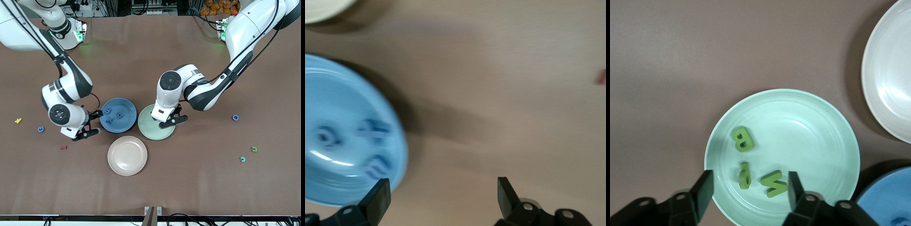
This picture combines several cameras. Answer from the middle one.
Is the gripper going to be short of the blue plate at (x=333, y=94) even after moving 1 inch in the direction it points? yes
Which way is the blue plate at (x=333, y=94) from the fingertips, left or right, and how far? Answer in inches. left 5.1
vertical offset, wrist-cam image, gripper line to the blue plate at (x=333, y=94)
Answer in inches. up 3.0
